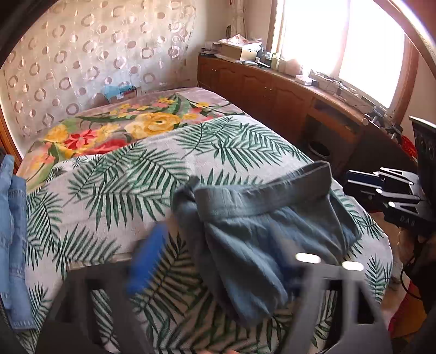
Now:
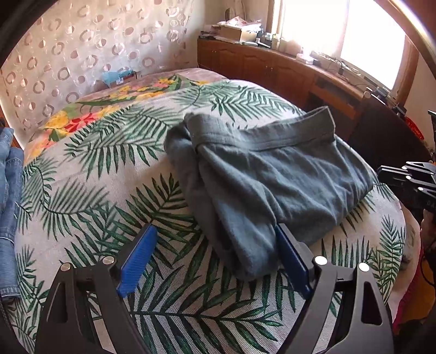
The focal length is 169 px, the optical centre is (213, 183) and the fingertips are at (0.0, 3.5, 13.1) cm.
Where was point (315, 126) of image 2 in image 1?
[313, 182]
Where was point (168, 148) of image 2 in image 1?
[175, 211]
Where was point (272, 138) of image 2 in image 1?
[272, 200]
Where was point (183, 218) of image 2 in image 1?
[191, 276]
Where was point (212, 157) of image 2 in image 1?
[217, 234]
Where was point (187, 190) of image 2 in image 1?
[195, 255]
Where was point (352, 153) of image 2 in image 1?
[343, 208]
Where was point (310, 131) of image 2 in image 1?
[308, 188]
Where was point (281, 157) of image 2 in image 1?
[279, 218]
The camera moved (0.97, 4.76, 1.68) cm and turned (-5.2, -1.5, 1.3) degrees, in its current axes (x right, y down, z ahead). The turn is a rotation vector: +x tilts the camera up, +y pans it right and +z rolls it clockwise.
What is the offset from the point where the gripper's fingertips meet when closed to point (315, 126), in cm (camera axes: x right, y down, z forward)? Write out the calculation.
Same point in image 1: (313, 182)
Lens distortion: too large to triangulate
Depth ≈ 16.9 cm
Right of the camera ≈ 12.3 cm
Down from the camera ≈ -6.9 cm
Offset = (right, down, depth) - fingertips = (12.3, -6.9, 16.9) - (0.0, 3.5, 13.1) = (12.3, -10.4, 3.8) cm
Would the fingertips close on that exact spot? no
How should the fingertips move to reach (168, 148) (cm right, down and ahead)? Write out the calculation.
Same point in image 1: (175, 211)
Lens distortion: small
With the camera's turn undone = (175, 211) rotated by (5.2, 1.5, -1.3) degrees = (180, 196)
Shift in y = 196 - 148 = 48 px
Pixels from centre = 196 - 183 = 13 px
Depth = (focal length * move down - pixels from centre * move ahead) / shift = (169 * 4.76 - 13 * 1.68) / 48 = (804.44 - 21.84) / 48 = 782.6 / 48 = 16.3 cm
Right of the camera ≈ -4.6 cm
Down from the camera ≈ -3.5 cm
Offset = (right, down, depth) - fingertips = (-4.6, -3.5, 16.3) - (0.0, 3.5, 13.1) = (-4.6, -7.0, 3.2) cm
Would the fingertips close on that exact spot? no
